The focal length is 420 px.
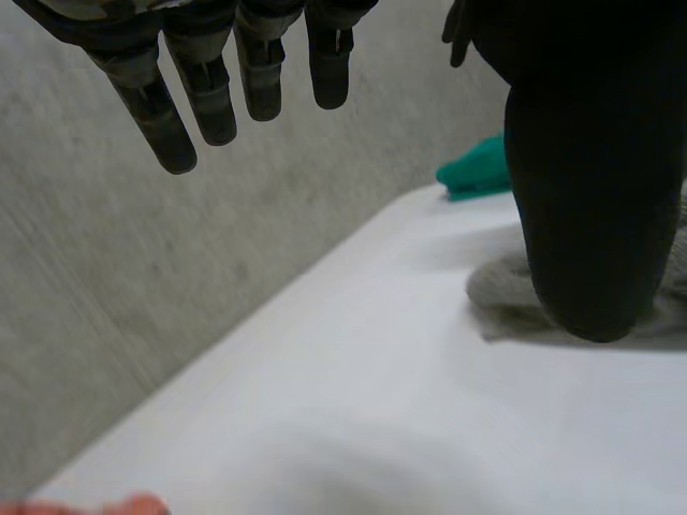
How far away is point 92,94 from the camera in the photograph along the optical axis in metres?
0.591

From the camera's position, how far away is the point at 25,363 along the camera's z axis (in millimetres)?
513

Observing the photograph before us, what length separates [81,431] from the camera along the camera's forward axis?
543 mm

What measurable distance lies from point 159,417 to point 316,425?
277 millimetres

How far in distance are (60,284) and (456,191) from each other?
1.940 feet

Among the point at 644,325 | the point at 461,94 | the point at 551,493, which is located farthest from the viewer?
the point at 461,94

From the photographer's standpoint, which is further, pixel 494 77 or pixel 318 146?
pixel 494 77

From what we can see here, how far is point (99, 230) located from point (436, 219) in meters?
0.493

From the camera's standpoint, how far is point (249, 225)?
72.8cm

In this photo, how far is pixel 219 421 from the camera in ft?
1.389

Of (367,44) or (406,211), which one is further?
(367,44)

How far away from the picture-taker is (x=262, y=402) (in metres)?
0.412

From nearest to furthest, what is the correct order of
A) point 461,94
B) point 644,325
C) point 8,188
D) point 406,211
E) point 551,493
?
point 551,493, point 644,325, point 8,188, point 406,211, point 461,94

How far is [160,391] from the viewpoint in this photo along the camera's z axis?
0.602m

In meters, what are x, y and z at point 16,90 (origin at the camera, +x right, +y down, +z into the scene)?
(-0.420, -0.219, 0.536)

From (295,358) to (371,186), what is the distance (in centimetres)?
54.8

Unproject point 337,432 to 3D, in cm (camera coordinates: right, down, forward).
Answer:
(-0.5, 12.9, 31.5)

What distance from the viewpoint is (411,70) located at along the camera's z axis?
1.059 metres

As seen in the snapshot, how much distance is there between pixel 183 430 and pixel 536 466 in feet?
1.197

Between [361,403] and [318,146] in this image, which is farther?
[318,146]

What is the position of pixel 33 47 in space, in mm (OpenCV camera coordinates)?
(-410, -282, 552)

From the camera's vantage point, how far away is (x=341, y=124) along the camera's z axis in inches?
34.98
